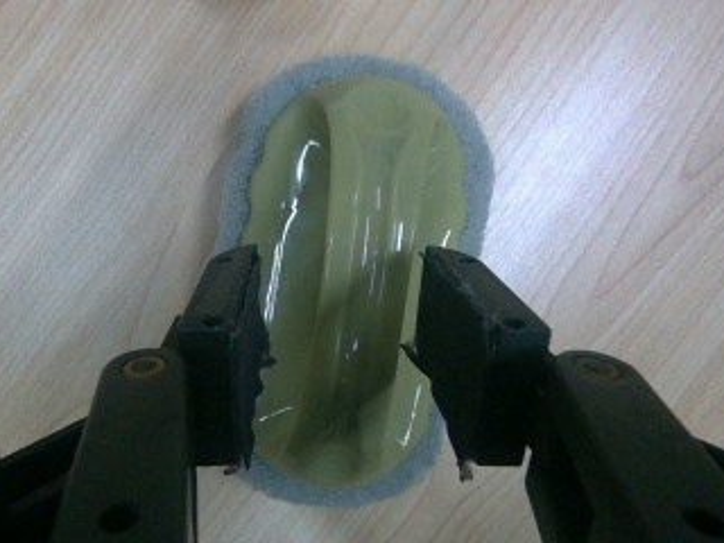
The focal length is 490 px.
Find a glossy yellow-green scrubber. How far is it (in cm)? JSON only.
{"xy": [360, 177], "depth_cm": 12.3}
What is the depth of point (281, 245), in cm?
13.4
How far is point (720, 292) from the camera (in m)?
0.167
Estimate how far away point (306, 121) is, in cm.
13.1
